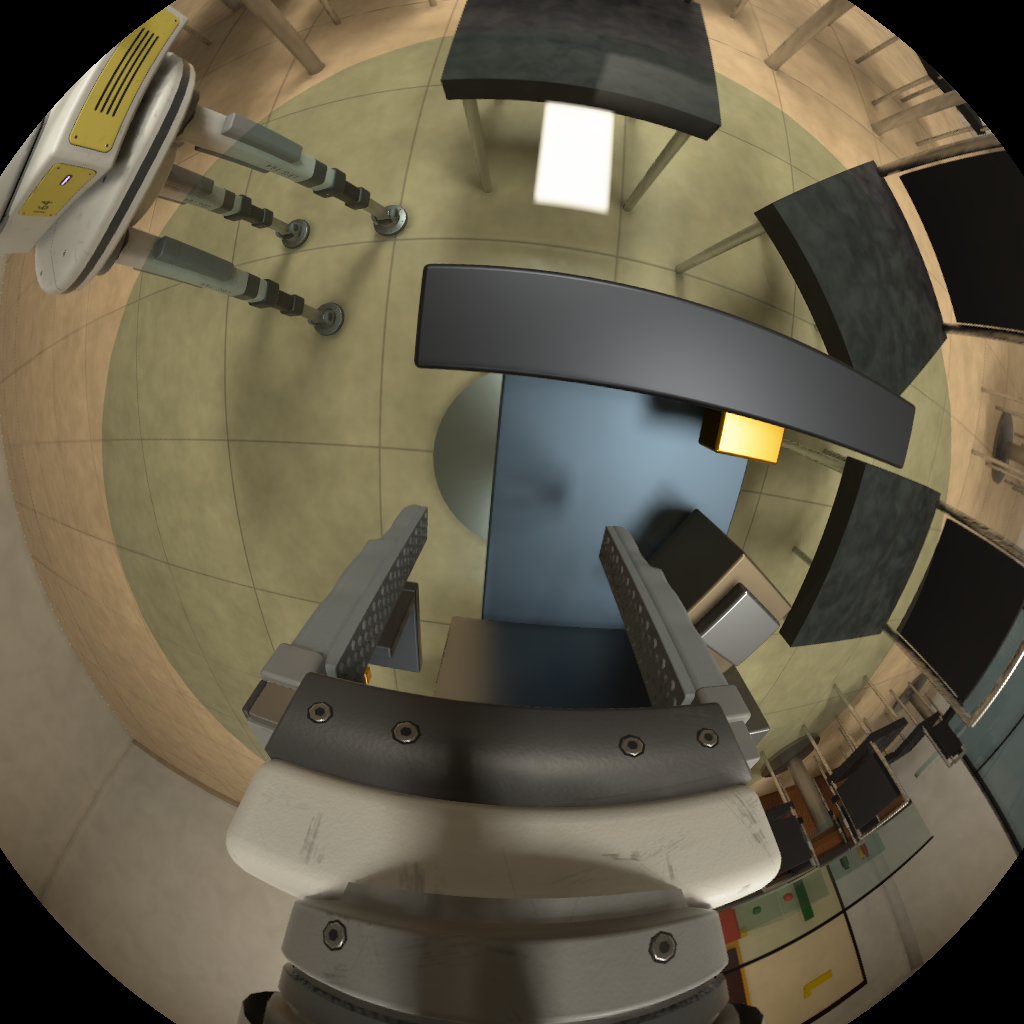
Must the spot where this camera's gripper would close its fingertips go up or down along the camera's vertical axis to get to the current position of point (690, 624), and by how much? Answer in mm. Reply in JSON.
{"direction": "down", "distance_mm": 25}

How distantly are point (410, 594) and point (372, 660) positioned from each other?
0.305 ft

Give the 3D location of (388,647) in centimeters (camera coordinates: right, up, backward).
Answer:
(-7.3, -8.0, -20.1)

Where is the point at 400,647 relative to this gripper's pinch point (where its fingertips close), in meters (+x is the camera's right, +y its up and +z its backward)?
(-0.093, -0.102, -0.113)

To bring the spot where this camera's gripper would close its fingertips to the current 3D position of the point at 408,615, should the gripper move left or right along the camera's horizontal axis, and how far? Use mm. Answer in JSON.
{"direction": "left", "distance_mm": 73}

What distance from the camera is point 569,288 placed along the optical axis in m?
0.083

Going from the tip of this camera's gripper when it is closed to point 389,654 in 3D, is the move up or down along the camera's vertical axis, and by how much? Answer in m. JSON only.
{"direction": "down", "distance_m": 0.076}

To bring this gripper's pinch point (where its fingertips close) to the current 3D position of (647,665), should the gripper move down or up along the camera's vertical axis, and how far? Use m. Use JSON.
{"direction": "down", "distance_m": 0.036}

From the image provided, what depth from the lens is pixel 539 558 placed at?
0.747 ft

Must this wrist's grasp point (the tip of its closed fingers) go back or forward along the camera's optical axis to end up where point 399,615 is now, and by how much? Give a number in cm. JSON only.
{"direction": "forward", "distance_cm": 6.2}

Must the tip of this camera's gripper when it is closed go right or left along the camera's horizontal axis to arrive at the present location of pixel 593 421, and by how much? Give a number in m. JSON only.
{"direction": "right", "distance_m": 0.043}

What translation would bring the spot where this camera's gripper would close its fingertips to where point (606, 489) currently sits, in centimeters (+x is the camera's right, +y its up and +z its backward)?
(5.3, 2.2, -4.2)

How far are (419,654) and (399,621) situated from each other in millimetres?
78

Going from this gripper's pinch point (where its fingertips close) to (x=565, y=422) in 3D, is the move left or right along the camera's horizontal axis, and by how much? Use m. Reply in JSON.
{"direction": "right", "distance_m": 0.028}

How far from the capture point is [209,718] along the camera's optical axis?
1.707 meters

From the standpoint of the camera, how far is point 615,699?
7.30 inches

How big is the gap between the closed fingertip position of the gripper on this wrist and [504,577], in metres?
0.073

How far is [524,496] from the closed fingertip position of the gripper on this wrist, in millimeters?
49

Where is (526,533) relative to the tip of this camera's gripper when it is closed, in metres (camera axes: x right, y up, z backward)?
(0.007, -0.004, -0.053)
